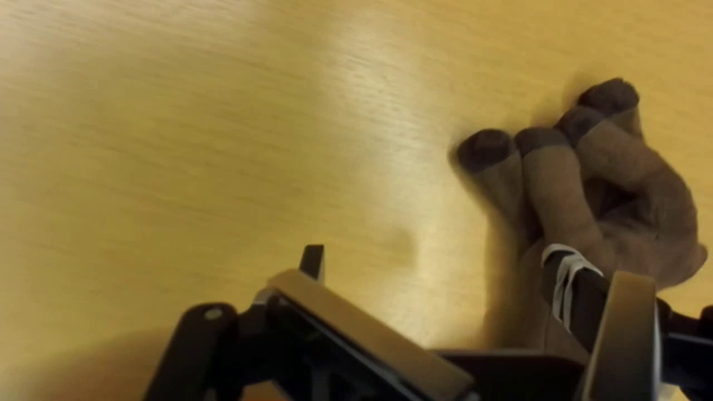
Measured from the camera, the surface at column 63, row 85 is 8.7 inches away.
The camera sees the moose toy @ column 640, row 223 at a depth of 9.0 inches.
The distance of the surface at column 481, row 265 from the moose toy @ column 640, row 223 is about 3.5 inches.
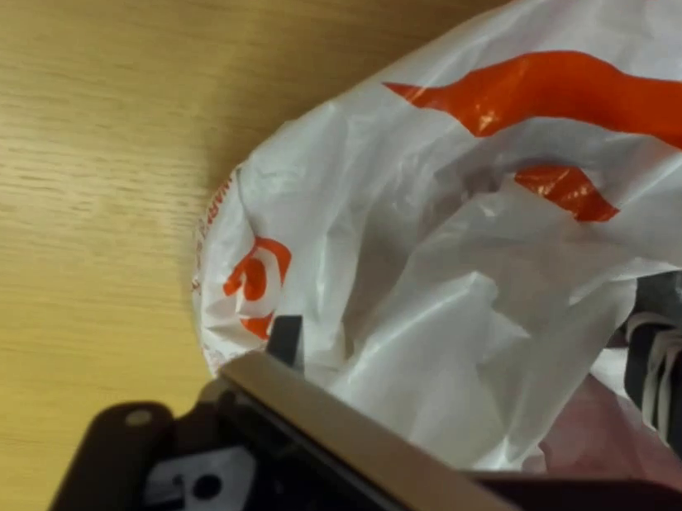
Measured from the camera, the surface at column 104, row 311 is 9.8 inches away.
The camera sees the surface at column 62, row 496 at a depth of 3.3 inches.
The distance of the surface at column 20, row 273 from the surface at column 174, row 59 is about 4.4 inches.
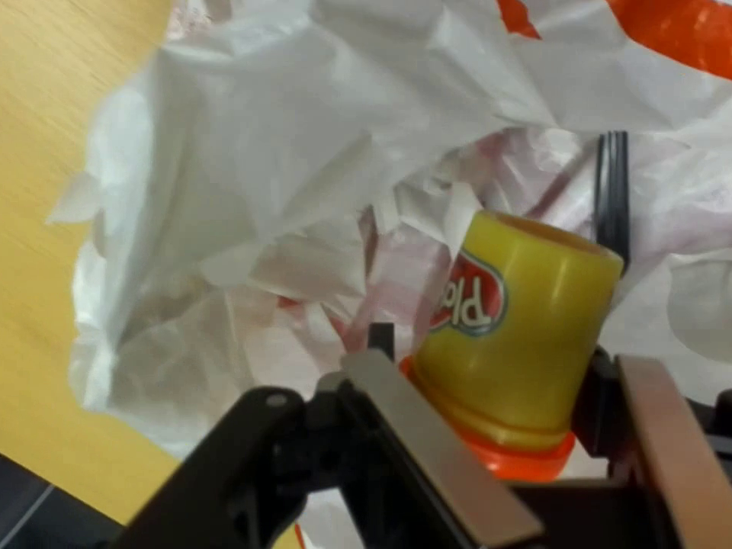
Measured from the camera, the surface at column 642, row 455 is 3.9 inches away.
The camera sees the yellow container @ column 528, row 321 at a depth of 5.1 inches.
The distance of the surface at column 672, row 102 from the yellow container @ column 528, row 321 is about 4.4 inches.
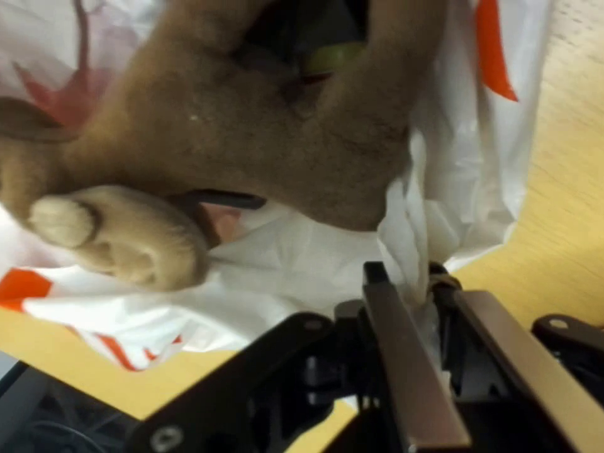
Measured from the camera, the surface at column 66, row 188 is 6.5 inches away.
The camera sees the moose toy @ column 265, row 144 at a depth of 6.2 inches.
The distance of the surface at column 540, row 121 from the moose toy @ column 265, row 144 is about 5.9 inches.
